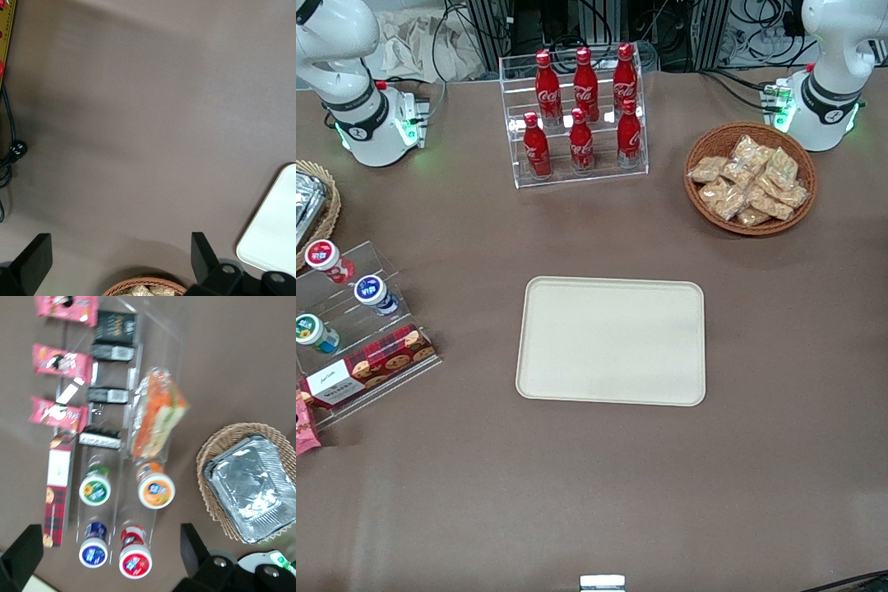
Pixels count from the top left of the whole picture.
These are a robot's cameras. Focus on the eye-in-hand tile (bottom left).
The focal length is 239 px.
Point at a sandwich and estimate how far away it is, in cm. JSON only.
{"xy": [157, 417], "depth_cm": 33.4}
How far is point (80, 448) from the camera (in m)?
0.564
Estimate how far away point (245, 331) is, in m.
0.533
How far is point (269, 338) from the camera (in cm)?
53.8
